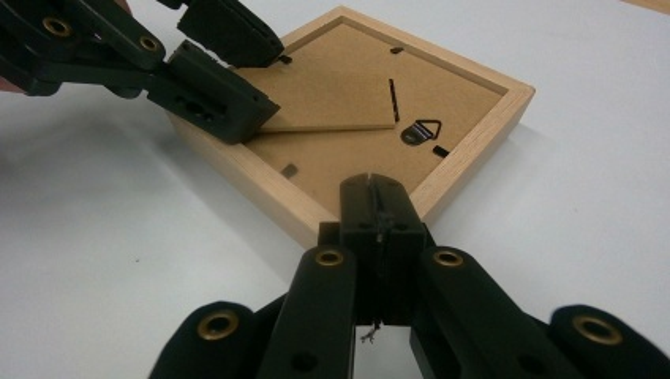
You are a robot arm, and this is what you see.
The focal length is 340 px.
Which is closest to the camera between the point at column 569, row 48 and the backing @ column 332, row 98? Tell me briefly. -> Going with the backing @ column 332, row 98.
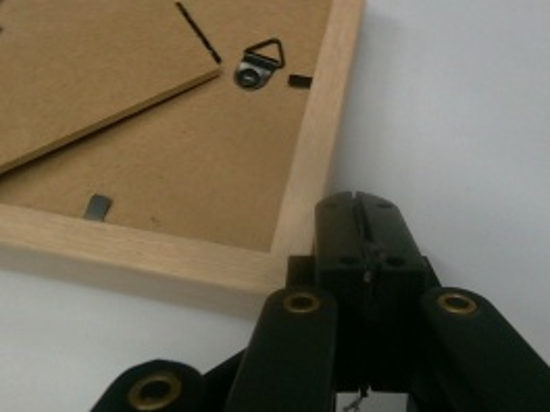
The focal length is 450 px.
Which is closest to the camera between the point at column 463, row 321 and the point at column 519, row 304? Tell me briefly. -> Going with the point at column 463, row 321.
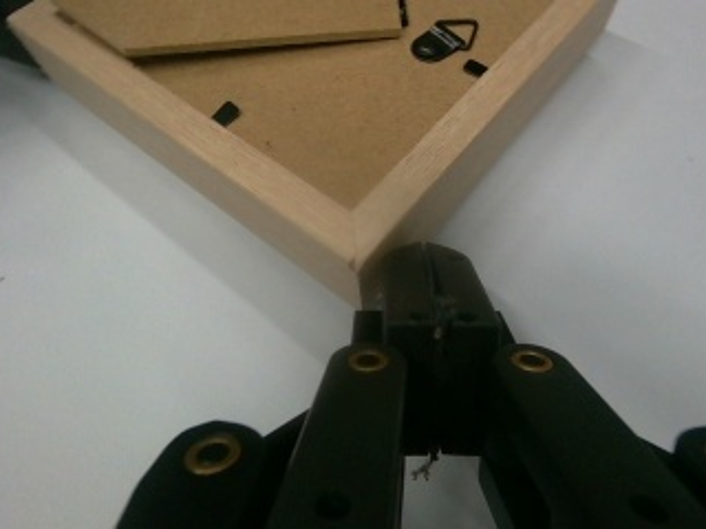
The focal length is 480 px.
Which is closest to the camera between the point at column 508, row 49 and the point at column 541, row 142? Tell me briefly. -> Going with the point at column 508, row 49.
